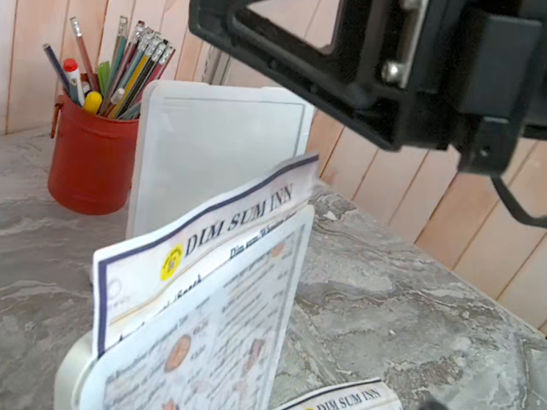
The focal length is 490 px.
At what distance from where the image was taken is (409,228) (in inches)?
33.14

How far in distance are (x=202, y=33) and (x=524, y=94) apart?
0.094m

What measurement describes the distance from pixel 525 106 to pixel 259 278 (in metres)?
0.142

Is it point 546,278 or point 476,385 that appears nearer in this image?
point 476,385

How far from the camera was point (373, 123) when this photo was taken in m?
0.160

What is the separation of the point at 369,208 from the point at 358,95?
717 millimetres

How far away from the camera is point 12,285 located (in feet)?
1.376

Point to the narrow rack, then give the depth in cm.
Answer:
(64, 386), 15.4 cm

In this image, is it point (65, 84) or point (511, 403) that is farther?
point (511, 403)

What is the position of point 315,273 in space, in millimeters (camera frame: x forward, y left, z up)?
(603, -45, -73)

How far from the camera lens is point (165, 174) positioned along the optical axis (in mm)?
358

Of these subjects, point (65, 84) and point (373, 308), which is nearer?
point (65, 84)

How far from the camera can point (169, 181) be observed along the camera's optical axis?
0.363 meters

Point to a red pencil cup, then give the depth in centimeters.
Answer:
(91, 159), 48.7 centimeters

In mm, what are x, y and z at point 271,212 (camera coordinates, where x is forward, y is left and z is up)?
(229, 2, -3)

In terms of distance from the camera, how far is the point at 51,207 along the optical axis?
1.668ft

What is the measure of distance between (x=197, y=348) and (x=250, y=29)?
0.413 ft

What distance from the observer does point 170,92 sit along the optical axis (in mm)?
335

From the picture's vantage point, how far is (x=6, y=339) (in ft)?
1.254
